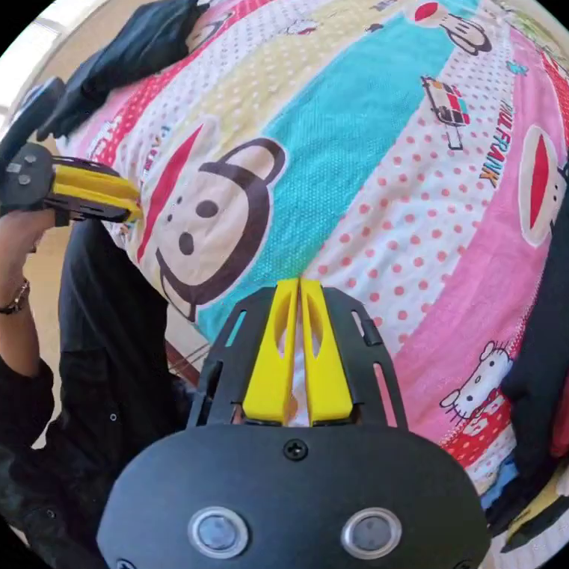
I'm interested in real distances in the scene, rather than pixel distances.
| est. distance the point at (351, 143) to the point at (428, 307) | 7 inches |
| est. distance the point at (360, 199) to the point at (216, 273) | 6 inches |
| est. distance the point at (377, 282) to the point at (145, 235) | 11 inches |
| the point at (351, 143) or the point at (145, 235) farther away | the point at (145, 235) |
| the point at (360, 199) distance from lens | 7 inches |
